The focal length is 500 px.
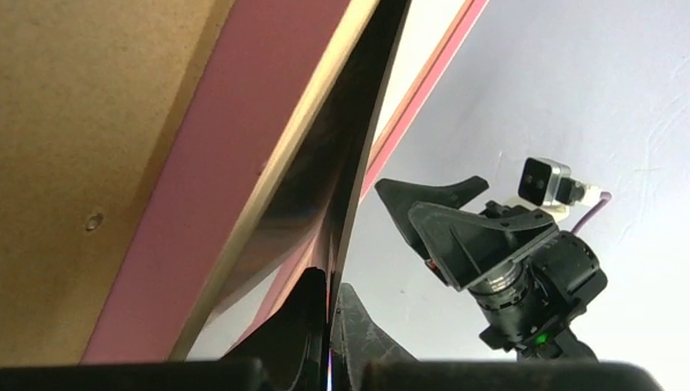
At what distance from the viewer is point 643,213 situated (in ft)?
1.972

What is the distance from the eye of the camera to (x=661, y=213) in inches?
23.46

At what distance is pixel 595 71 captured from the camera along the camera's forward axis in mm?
567

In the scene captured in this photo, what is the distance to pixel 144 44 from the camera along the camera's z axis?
0.206 ft

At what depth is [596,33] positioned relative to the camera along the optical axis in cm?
55.6

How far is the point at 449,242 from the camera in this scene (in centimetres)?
40.3

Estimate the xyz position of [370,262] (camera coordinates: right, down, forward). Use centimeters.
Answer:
(3.7, 9.8, 71.2)

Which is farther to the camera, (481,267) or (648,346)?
(648,346)

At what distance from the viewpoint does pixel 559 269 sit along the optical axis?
486 mm

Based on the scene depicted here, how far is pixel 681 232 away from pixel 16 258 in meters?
0.699

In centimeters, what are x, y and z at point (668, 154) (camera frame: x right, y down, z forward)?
(37.3, -4.7, 57.5)

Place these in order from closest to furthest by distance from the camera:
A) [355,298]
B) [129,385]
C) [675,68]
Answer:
[129,385], [355,298], [675,68]

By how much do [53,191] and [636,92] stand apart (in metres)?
0.630

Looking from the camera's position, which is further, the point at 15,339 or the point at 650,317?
the point at 650,317

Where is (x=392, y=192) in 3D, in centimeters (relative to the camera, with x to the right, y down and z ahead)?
(4.4, -0.2, 46.8)

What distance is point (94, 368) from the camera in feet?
0.108

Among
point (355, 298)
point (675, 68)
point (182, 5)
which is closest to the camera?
point (182, 5)

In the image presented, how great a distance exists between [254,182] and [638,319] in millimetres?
708

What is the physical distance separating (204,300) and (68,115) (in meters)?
0.047

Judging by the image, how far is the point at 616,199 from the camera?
1.980ft

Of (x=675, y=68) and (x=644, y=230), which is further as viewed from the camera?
(x=644, y=230)

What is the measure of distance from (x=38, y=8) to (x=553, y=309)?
0.523 meters
